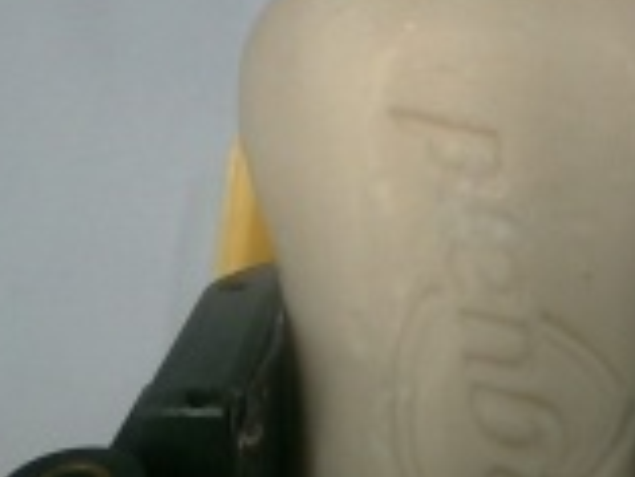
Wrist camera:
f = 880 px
> Which is farther away in this picture, the spot at pixel (273, 167) or the spot at pixel (26, 333)?
the spot at pixel (26, 333)
> What's the range from the camera to the spot at pixel (200, 224)?
0.244 metres
> I want to know how far the spot at pixel (167, 297) is from the camera.
0.240 metres
> Checking: how far is the spot at pixel (163, 22) from my camera right now?
0.253 metres
> Camera distance of the spot at pixel (111, 357)?
0.237 metres
> Where along the depth axis is the spot at pixel (240, 50), counting from the camera?
0.253 metres
> How far does the spot at pixel (200, 224) sit from the spot at pixel (26, 333)?
0.054 metres
> Now find how far the spot at pixel (167, 297) is from the spot at pixel (240, 50).
0.072 metres
